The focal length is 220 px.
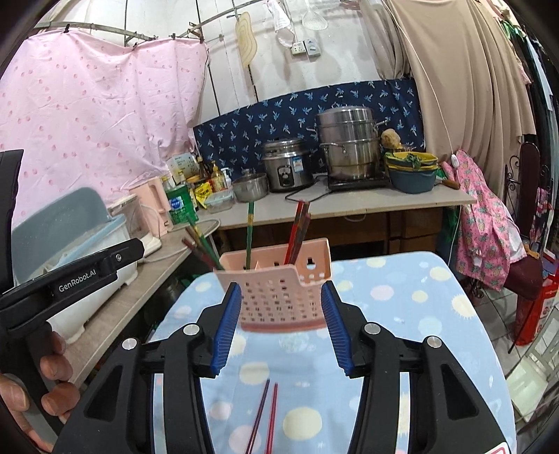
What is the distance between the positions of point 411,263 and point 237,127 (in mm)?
1213

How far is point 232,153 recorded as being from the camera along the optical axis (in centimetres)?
132.5

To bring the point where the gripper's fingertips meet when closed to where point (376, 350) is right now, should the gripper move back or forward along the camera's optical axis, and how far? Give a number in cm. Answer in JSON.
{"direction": "back", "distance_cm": 6.6}

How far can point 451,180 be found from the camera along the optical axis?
0.80 m

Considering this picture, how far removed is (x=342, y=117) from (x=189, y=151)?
1030mm

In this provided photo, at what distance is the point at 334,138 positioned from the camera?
0.83 metres

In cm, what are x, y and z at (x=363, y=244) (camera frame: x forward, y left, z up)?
(103.2, -41.3, -4.9)

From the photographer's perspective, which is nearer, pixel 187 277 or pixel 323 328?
pixel 323 328

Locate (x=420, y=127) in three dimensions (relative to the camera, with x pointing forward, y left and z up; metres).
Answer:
(0.892, -0.758, 0.580)

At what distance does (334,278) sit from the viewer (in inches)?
18.58

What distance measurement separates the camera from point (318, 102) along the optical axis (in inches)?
41.23

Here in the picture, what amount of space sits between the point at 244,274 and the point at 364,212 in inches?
21.35

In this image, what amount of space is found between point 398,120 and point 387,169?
1.282 ft

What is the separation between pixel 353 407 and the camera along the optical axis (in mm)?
208

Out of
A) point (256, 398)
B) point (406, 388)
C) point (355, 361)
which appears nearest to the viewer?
point (355, 361)

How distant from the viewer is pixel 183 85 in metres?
1.02

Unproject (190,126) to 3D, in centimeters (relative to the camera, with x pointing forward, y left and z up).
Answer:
(123.5, 60.9, 72.7)

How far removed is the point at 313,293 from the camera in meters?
0.33

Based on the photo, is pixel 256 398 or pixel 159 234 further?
pixel 159 234

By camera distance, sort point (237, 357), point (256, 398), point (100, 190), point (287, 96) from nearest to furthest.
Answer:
1. point (256, 398)
2. point (237, 357)
3. point (100, 190)
4. point (287, 96)

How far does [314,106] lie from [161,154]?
0.92 m

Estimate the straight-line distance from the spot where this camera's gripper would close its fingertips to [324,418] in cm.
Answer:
22.6

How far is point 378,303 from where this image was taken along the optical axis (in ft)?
1.21

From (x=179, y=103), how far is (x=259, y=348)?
52.03 inches

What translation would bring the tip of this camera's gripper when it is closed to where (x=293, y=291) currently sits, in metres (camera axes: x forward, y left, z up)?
(0.195, -0.018, -0.050)

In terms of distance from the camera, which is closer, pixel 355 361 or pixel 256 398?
pixel 355 361

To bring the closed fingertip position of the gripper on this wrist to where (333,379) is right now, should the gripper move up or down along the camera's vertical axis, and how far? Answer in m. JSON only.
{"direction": "down", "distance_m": 0.174}
